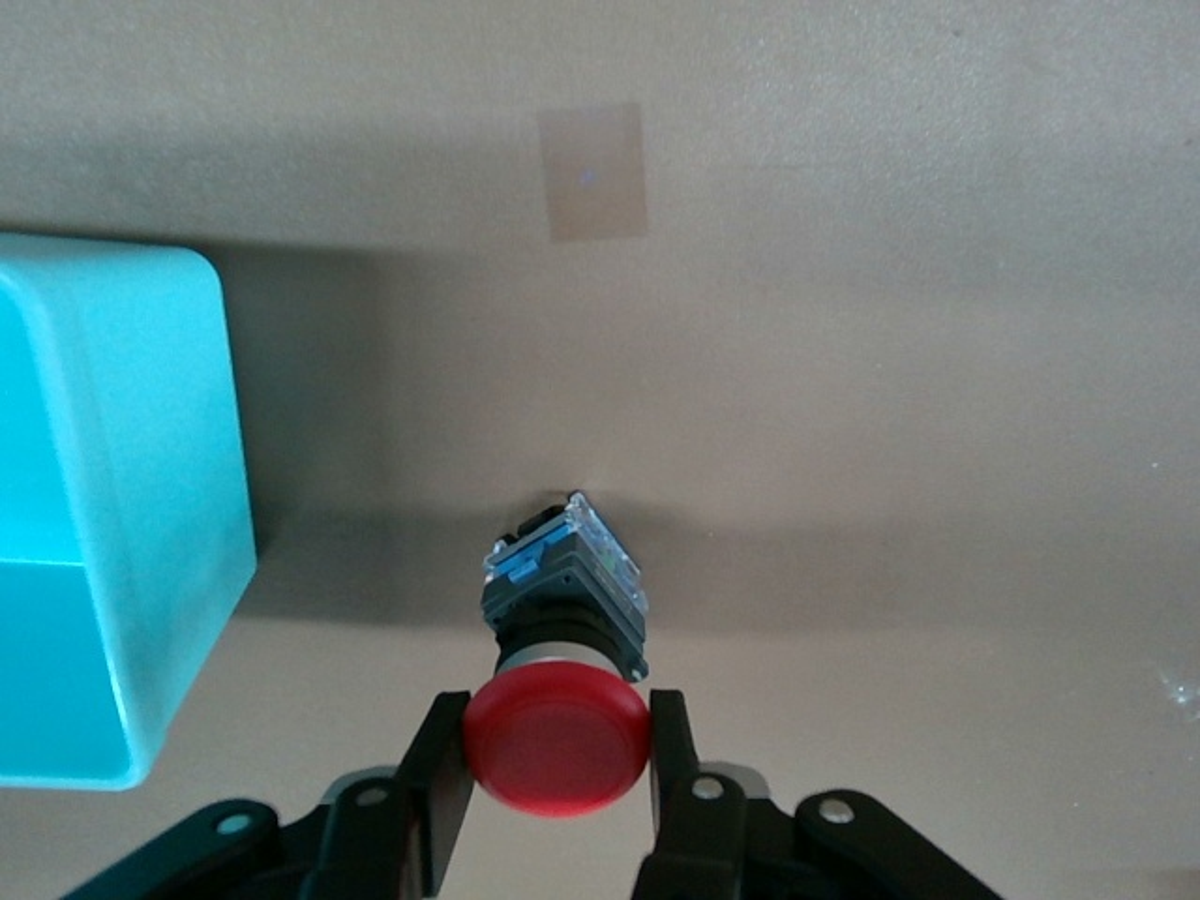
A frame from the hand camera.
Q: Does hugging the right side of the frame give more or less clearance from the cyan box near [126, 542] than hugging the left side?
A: more
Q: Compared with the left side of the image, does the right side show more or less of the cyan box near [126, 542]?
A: less
